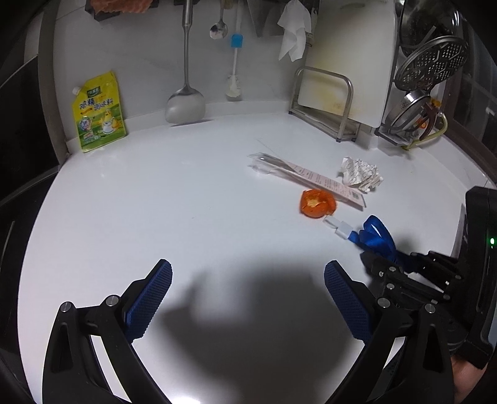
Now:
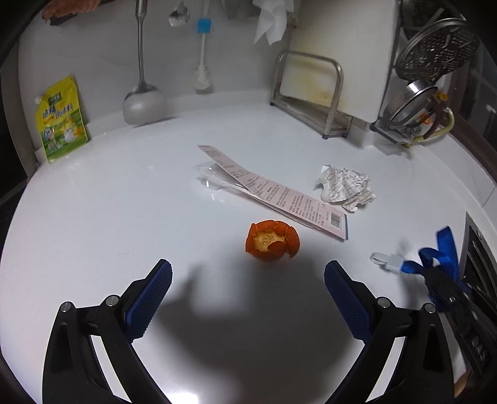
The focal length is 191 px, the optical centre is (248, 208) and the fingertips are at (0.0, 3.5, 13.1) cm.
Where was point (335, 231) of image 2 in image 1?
[357, 201]
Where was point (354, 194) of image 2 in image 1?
[367, 177]
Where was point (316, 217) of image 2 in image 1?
[342, 192]
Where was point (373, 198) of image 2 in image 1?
[381, 180]
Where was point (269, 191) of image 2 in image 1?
[307, 174]
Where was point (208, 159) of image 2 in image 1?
[253, 152]
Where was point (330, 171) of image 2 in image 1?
[349, 161]
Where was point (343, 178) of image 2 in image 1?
[358, 166]
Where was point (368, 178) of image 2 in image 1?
[376, 166]
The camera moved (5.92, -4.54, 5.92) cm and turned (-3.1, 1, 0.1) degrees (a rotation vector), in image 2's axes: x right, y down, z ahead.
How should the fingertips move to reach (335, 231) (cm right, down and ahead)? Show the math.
In image 1: (357, 201)
Lens distortion: too large to triangulate
Depth ≈ 17.6 cm
Right of the camera ≈ 8.7 cm
Down from the camera ≈ 2.3 cm
Offset = (right, down, depth) - fingertips = (8.7, 2.3, 17.6) - (0.0, 3.5, 13.1) = (8.7, -1.2, 4.5) cm
Between the fingers? no
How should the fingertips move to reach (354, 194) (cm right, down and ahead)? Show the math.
In image 1: (367, 177)
Lens distortion: too large to triangulate
Depth ≈ 19.3 cm
Right of the camera ≈ 12.0 cm
Down from the camera ≈ -1.6 cm
Offset = (right, down, depth) - fingertips = (12.0, -1.6, 19.3) - (0.0, 3.5, 13.1) = (12.0, -5.1, 6.2) cm
Between the fingers? no
